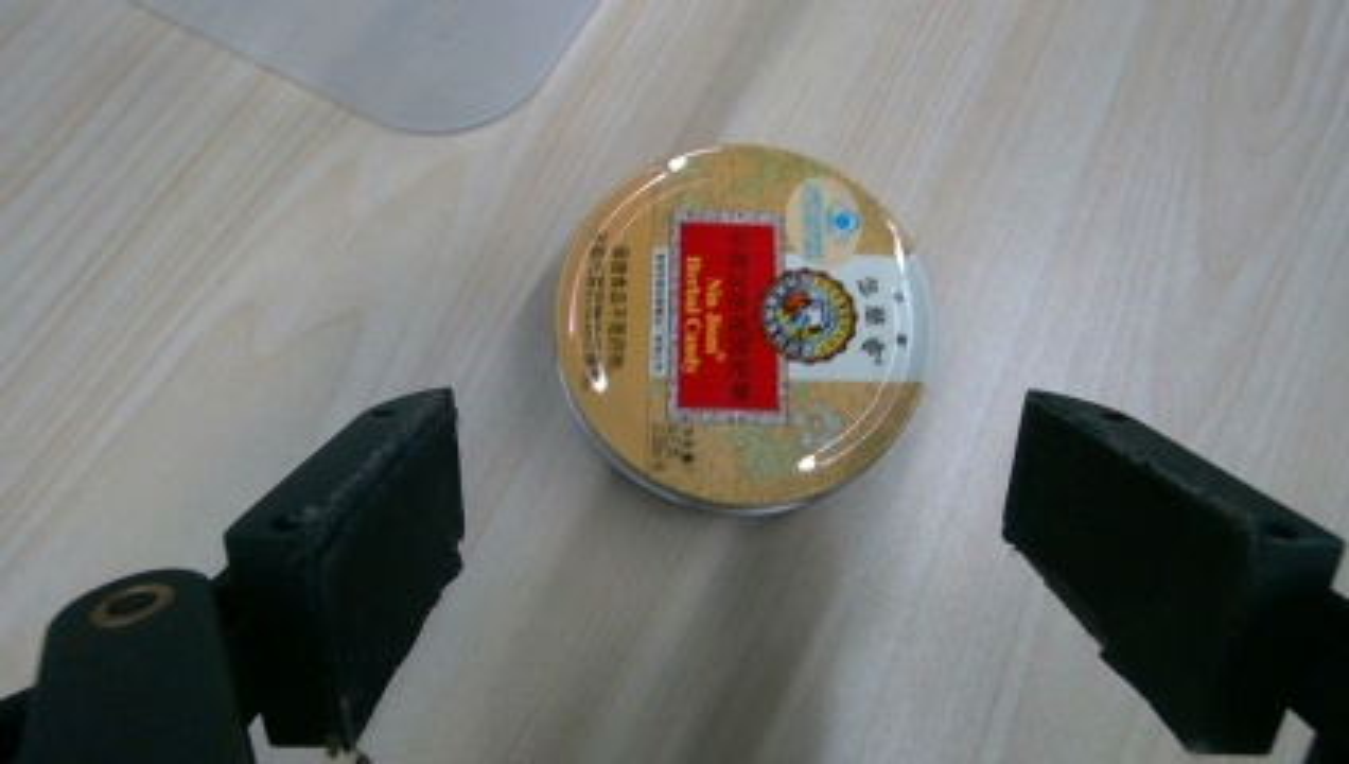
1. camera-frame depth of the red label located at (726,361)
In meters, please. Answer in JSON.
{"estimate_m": 0.124}
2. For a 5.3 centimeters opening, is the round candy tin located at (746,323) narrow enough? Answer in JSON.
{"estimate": false}
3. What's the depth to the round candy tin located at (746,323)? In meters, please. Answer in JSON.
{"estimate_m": 0.126}
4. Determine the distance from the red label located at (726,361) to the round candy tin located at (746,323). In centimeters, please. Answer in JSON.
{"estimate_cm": 0.8}
